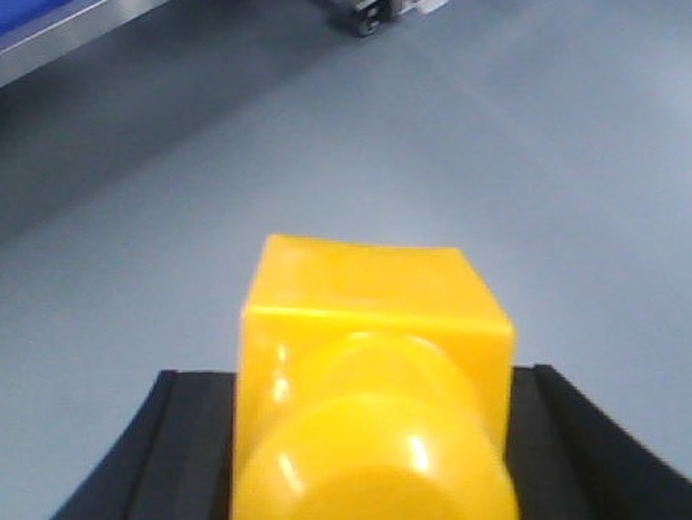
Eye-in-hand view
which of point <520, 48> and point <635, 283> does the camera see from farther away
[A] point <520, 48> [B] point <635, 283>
A
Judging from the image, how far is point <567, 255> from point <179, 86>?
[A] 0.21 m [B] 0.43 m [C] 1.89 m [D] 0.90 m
D
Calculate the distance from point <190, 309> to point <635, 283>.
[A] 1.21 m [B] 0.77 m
B
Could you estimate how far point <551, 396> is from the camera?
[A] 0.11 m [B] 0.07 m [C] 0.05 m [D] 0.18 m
A
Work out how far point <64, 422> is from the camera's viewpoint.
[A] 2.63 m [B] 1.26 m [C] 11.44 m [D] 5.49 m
B
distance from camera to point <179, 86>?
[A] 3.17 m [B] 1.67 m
B
